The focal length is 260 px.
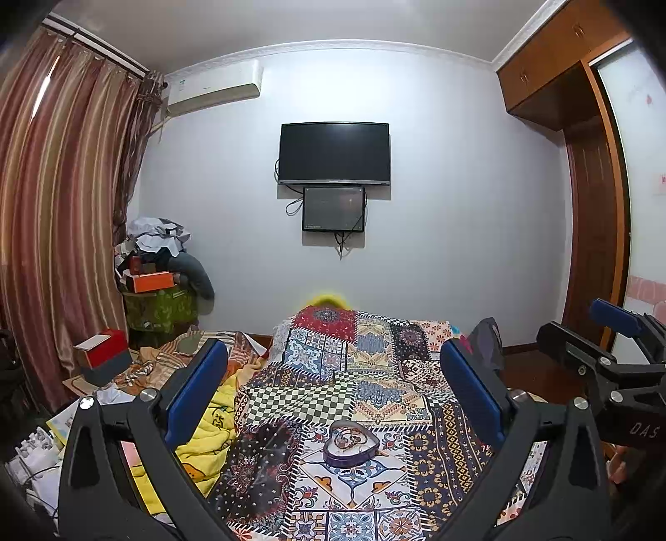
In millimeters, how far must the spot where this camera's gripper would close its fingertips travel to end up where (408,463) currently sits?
404

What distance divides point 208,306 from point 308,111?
164.8 cm

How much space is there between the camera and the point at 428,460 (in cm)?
34.5

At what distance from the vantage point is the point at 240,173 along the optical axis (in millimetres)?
1665

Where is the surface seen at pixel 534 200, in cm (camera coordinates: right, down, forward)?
(163.5, -55.1, 156.2)

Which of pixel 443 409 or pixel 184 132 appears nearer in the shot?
pixel 443 409

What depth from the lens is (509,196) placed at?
157.6cm

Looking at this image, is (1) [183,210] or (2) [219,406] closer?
(2) [219,406]

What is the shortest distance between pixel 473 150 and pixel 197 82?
222.6cm

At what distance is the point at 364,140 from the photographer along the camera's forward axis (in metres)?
1.53

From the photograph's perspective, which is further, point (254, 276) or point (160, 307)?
point (254, 276)

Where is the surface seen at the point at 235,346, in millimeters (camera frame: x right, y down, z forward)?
(-470, 373, 1118)

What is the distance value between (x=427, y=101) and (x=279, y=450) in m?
2.10

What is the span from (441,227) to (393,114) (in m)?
0.88

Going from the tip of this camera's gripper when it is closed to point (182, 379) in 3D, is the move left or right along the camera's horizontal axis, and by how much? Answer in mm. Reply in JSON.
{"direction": "left", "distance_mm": 59}

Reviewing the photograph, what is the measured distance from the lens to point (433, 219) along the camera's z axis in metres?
1.64

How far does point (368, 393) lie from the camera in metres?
0.55

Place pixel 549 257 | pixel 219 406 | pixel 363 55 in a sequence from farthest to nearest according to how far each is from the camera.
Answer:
pixel 549 257 → pixel 363 55 → pixel 219 406

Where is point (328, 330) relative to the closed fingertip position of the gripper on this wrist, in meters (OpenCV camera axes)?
(-0.020, 0.201, 0.817)

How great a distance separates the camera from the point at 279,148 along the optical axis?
1.63 metres

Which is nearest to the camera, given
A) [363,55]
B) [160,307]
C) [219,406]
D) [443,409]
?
[443,409]

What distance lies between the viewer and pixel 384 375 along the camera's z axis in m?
0.74

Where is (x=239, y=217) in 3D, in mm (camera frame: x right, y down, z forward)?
(-673, -361, 1708)

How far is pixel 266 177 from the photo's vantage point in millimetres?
1662

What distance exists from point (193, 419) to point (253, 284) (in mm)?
1775

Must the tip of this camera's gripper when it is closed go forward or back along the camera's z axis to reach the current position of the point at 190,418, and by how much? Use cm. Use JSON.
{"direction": "back", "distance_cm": 5.6}

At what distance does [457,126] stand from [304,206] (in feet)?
4.24
